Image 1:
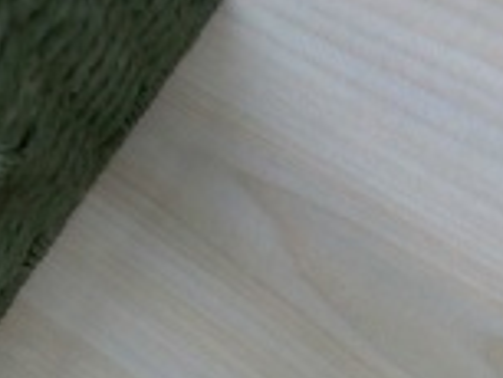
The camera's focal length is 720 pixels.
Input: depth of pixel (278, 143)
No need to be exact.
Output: 23 cm
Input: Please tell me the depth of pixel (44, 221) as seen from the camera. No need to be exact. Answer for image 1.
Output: 20 cm
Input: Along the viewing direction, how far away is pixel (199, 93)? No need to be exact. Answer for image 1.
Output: 23 cm
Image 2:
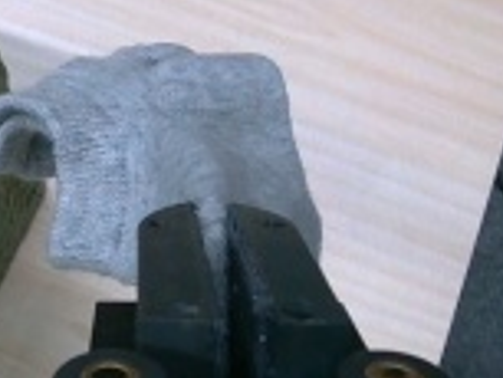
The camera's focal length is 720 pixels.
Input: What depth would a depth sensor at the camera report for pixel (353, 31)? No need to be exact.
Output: 35 cm
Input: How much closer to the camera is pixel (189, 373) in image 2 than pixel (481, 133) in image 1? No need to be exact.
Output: 15 cm
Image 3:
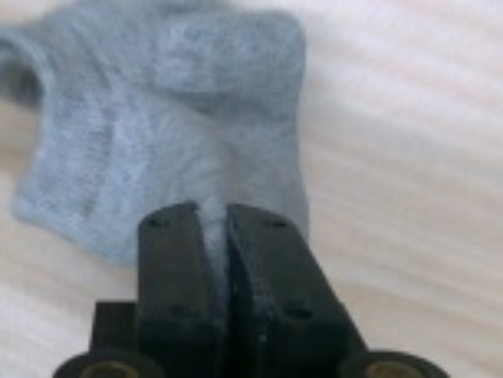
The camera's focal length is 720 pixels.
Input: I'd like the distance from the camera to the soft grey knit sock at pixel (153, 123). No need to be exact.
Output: 15 cm
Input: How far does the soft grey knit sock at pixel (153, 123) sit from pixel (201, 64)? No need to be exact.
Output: 2 cm
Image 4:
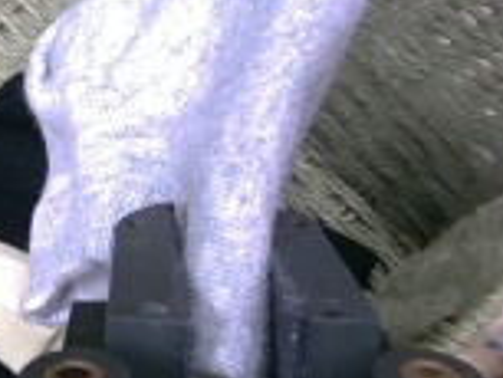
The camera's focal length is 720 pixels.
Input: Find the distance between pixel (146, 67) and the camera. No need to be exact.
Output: 15 cm
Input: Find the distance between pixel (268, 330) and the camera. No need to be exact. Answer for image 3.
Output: 8 cm
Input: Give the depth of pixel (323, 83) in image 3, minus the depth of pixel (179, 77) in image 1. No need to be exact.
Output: -4 cm
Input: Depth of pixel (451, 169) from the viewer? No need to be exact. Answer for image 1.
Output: 22 cm
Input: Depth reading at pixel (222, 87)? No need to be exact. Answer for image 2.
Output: 16 cm
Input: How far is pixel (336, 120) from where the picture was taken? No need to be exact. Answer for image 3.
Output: 19 cm
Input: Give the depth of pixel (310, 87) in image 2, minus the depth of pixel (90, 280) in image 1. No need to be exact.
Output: 12 cm
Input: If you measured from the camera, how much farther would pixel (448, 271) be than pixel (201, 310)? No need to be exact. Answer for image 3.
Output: 11 cm
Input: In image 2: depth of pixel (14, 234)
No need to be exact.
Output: 28 cm
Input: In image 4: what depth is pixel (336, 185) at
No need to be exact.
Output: 29 cm
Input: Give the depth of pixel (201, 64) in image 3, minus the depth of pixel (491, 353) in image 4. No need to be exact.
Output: -12 cm
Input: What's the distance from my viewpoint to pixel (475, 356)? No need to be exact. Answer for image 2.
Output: 97 cm
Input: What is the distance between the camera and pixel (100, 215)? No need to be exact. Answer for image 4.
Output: 14 cm
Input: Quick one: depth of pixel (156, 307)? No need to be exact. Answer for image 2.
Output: 8 cm
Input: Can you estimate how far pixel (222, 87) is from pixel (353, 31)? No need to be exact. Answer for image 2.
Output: 20 cm
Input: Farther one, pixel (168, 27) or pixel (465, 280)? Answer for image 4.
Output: Pixel (465, 280)
